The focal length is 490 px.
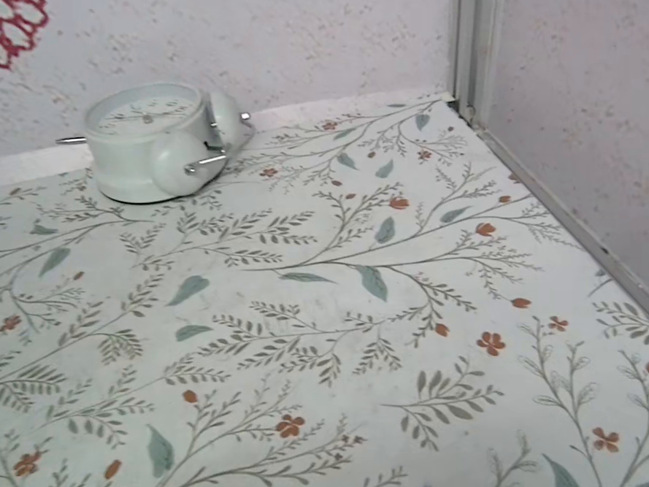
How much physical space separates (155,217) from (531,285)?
303mm

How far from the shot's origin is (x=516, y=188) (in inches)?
15.73

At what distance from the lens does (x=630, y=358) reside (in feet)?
0.865

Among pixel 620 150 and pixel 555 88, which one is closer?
pixel 620 150

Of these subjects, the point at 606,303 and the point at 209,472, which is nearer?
the point at 209,472

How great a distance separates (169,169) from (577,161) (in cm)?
35.1

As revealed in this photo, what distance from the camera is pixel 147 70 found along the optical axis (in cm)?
51.6

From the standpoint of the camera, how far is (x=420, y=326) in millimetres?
306

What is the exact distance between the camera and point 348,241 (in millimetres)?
379

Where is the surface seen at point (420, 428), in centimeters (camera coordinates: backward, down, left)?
(-25.2, 9.4, -5.3)

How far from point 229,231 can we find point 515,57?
330 millimetres

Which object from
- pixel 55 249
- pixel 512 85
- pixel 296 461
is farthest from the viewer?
pixel 512 85

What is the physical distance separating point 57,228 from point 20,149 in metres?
0.141

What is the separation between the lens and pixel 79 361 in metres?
0.323

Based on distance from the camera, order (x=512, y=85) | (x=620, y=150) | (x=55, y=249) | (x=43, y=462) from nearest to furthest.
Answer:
(x=43, y=462) → (x=620, y=150) → (x=55, y=249) → (x=512, y=85)

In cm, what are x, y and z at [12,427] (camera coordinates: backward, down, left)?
(-29.2, 9.9, 17.6)

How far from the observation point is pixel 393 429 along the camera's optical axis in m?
0.255

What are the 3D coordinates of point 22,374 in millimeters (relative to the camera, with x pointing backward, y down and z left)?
(-321, 78, 185)

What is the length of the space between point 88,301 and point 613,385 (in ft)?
1.138

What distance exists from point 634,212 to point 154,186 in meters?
0.393

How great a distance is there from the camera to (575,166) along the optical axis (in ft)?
1.416

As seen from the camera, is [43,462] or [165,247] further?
[165,247]

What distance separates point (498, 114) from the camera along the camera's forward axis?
54.9 cm
